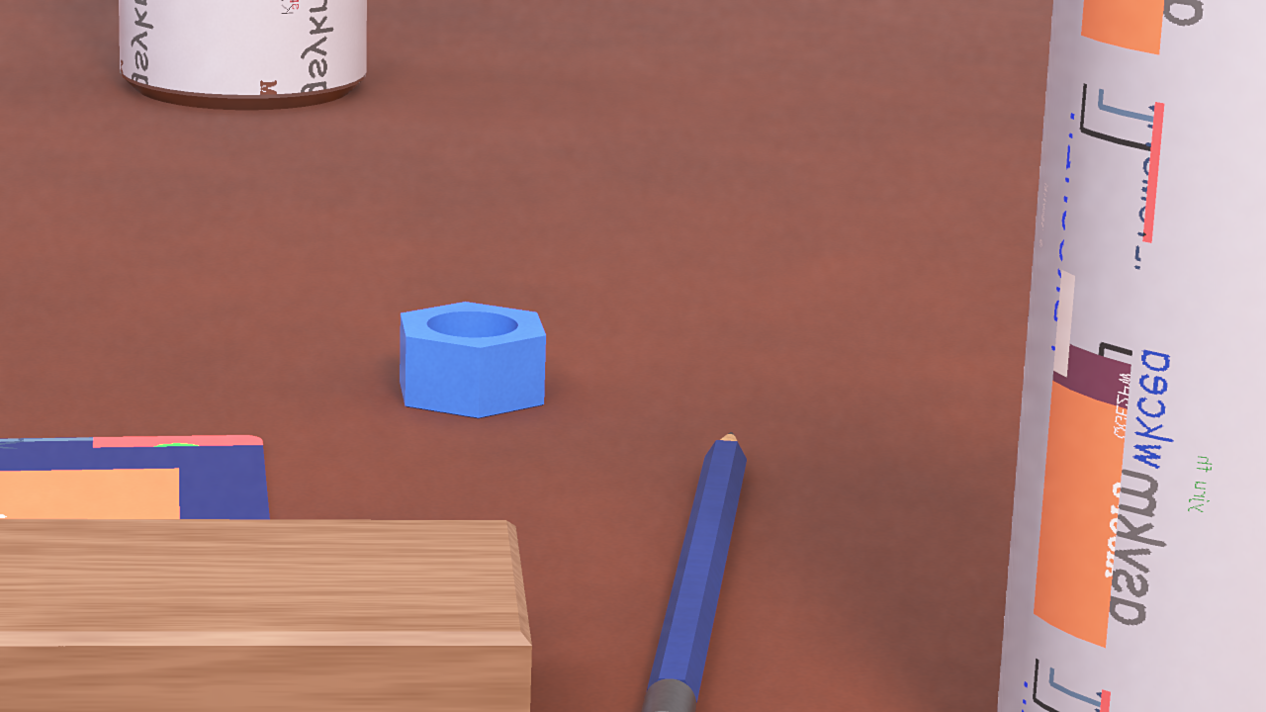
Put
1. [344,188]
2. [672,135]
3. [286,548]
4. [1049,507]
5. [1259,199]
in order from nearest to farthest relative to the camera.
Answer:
[1259,199]
[1049,507]
[286,548]
[344,188]
[672,135]

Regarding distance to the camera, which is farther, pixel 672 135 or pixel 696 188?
pixel 672 135

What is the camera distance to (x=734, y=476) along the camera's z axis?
19.31 inches

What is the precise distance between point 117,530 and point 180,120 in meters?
0.357

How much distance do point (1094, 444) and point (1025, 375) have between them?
20mm

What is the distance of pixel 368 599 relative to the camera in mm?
389

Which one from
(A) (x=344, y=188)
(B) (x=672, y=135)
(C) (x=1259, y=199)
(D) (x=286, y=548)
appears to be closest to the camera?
(C) (x=1259, y=199)

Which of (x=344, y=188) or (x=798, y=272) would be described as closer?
(x=798, y=272)

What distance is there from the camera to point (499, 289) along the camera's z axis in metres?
0.614

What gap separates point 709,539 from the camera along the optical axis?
0.459 meters

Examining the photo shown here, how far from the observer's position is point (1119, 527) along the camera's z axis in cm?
36.0

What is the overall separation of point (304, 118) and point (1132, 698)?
43.6cm

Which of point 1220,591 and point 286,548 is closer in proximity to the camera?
point 1220,591

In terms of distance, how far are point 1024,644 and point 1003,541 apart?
104 mm

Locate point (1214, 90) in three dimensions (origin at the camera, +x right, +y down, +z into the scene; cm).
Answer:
(6.7, -3.1, 34.0)

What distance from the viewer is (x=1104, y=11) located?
348 mm

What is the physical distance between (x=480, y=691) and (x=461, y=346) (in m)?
0.155

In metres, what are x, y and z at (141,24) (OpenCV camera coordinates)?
(-0.129, -0.087, 0.767)

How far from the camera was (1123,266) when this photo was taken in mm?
352

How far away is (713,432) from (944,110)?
0.290 meters

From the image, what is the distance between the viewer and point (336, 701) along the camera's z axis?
380 millimetres

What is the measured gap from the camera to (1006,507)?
1.632ft

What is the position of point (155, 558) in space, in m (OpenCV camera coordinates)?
(-0.065, 0.028, 0.401)
